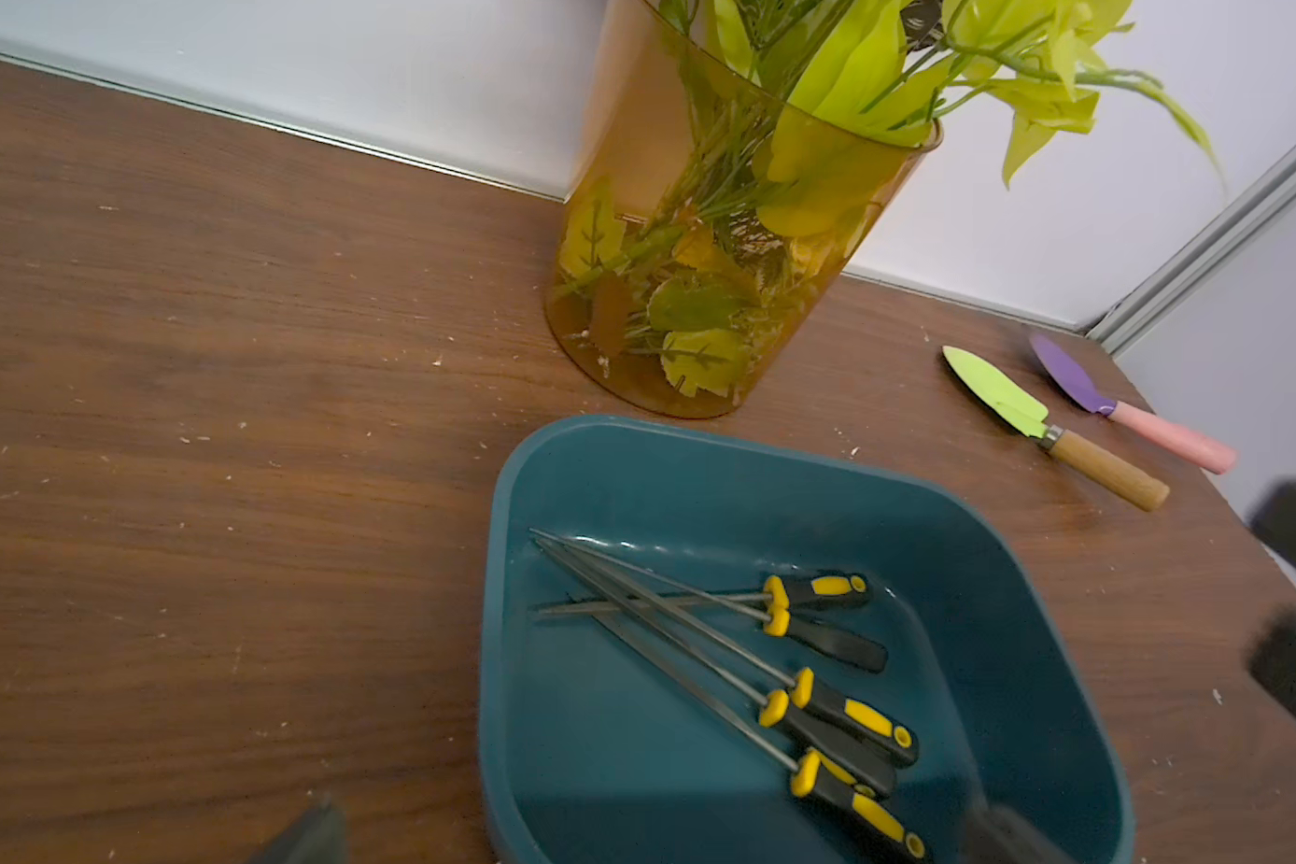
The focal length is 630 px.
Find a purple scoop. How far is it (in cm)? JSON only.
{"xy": [1071, 377], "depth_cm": 59.3}
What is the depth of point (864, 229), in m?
0.305
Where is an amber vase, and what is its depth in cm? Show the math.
Pixel: (729, 198)
Endpoints: (611, 390), (762, 89)
Span in pixels = √((762 − 611)² + (390 − 89)²) = 337 px
Physical span ≈ 16.2 cm
Depth = focal length × physical span ÷ span in pixels = 630 × 16.2 ÷ 337 = 30.3 cm
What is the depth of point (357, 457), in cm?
27.5
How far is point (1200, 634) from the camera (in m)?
0.450
